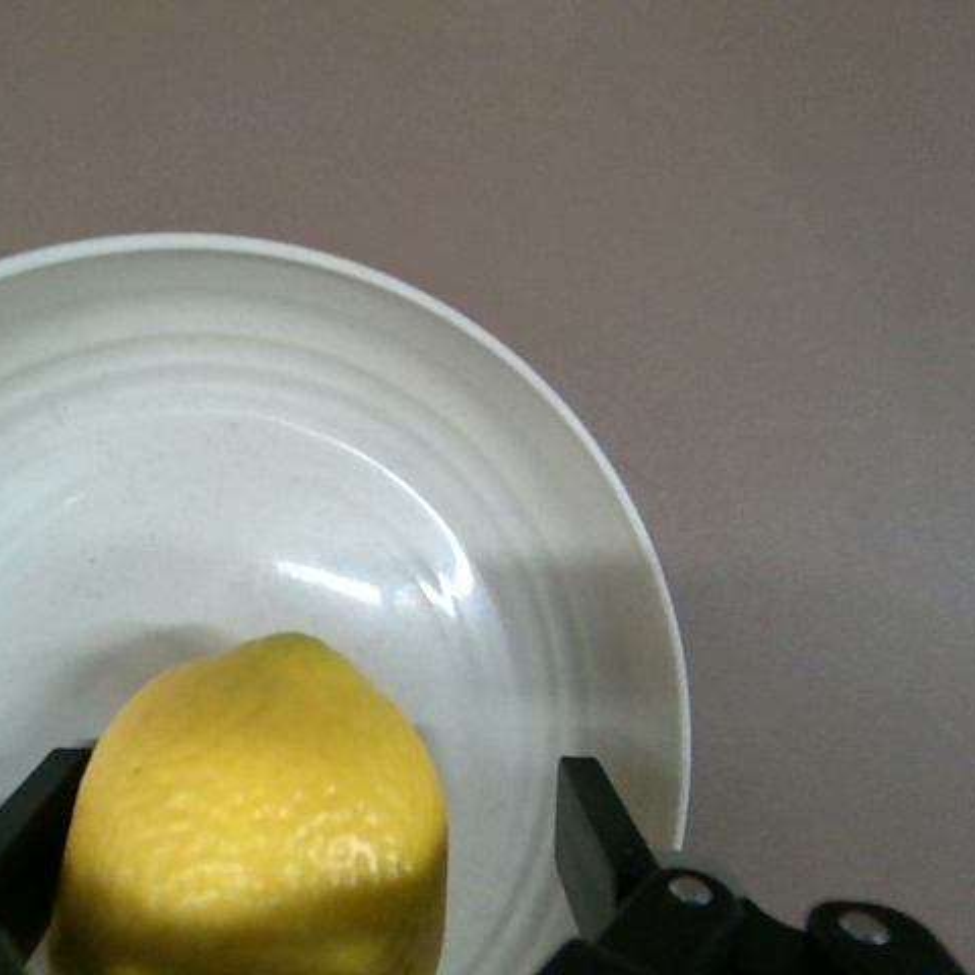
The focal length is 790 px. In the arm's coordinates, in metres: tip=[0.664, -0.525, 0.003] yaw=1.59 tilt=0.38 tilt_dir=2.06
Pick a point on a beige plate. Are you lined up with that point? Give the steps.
Beige plate: pixel (187, 445)
Spot straight below the gripper: (326, 793)
Offset right in the image ≈ -0.029 m
Offset up in the image ≈ 0.073 m
Image right, in the arm's axes = (cos(yaw), sin(yaw)) = (cos(1.59), sin(1.59)) = (-0.019, 1.000)
Image up, in the arm's axes = (-sin(yaw), cos(yaw)) = (-1.000, -0.019)
Move = offset right · image right + offset up · image up = -0.029 · (-0.019, 1.000) + 0.073 · (-1.000, -0.019) = (-0.072, -0.030) m
Target = tip + move = (0.664, -0.525) + (-0.072, -0.030) = (0.592, -0.555) m
Length of the move = √((-0.072)² + (-0.030)²) = 0.078 m
Lined up (within 0.02 m)? 0.078 ≥ 0.02, so no
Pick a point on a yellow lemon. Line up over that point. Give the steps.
Yellow lemon: pixel (250, 811)
Spot straight below the gripper: (326, 793)
Offset right in the image ≈ -0.025 m
Offset up in the image ≈ 0.014 m (measured parallel to the ground, though from here the point appears below the landing spot)
Image right, in the arm's axes = (cos(yaw), sin(yaw)) = (cos(1.59), sin(1.59)) = (-0.019, 1.000)
Image up, in the arm's axes = (-sin(yaw), cos(yaw)) = (-1.000, -0.019)
Move = offset right · image right + offset up · image up = -0.025 · (-0.019, 1.000) + 0.014 · (-1.000, -0.019) = (-0.014, -0.025) m
Target = tip + move = (0.664, -0.525) + (-0.014, -0.025) = (0.650, -0.550) m
Length of the move = √((-0.014)² + (-0.025)²) = 0.029 m
Lined up already (within 0.02 m)? 0.029 ≥ 0.02, so no
